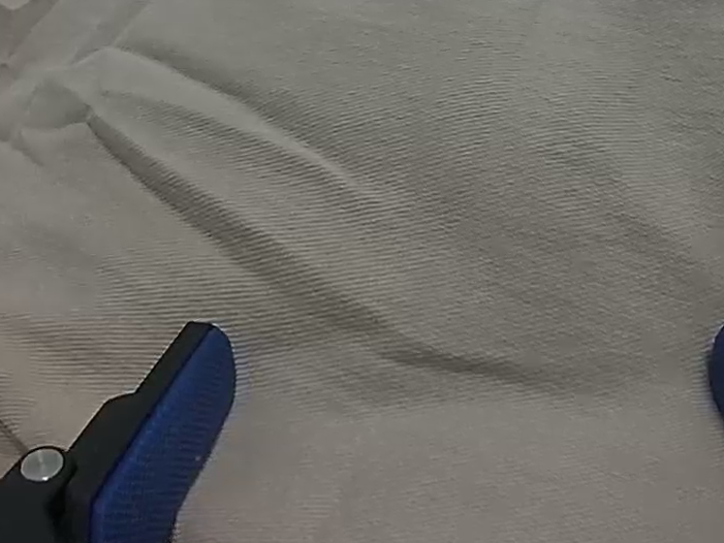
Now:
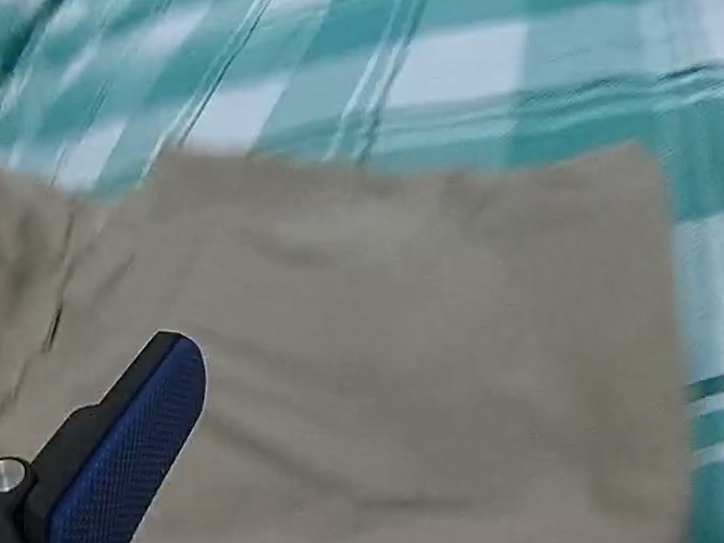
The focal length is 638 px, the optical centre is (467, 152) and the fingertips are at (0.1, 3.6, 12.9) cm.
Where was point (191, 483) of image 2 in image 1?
[124, 284]
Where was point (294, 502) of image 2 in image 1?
[287, 332]
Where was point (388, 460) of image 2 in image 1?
[446, 289]
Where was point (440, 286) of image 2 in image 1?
[538, 39]
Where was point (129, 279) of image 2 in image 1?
out of view
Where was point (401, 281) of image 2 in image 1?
[479, 23]
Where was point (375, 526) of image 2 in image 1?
[420, 397]
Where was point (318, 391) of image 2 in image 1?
[342, 154]
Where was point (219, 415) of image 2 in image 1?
[176, 172]
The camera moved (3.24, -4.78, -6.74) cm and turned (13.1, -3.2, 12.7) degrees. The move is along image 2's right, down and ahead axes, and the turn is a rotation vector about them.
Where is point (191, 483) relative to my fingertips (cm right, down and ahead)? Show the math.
Match in image 1: (124, 284)
Lens distortion: too large to triangulate
Estimated depth ≈ 18.0 cm
Right of the camera ≈ -9.3 cm
Down from the camera ≈ 11.2 cm
From the fingertips = (right, down, depth) - fingertips = (-9.3, 11.2, 18.0) - (0.1, 3.6, 12.9) = (-9.4, 7.6, 5.1) cm
Between the fingers? no
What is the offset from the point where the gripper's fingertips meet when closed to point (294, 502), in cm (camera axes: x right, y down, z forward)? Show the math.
Match in image 1: (287, 332)
Lens distortion: too large to triangulate
Estimated depth ≈ 16.6 cm
Right of the camera ≈ -5.2 cm
Down from the camera ≈ 10.5 cm
From the fingertips = (right, down, depth) - fingertips = (-5.2, 10.5, 16.6) - (0.1, 3.6, 12.9) = (-5.3, 6.9, 3.7) cm
Between the fingers? no
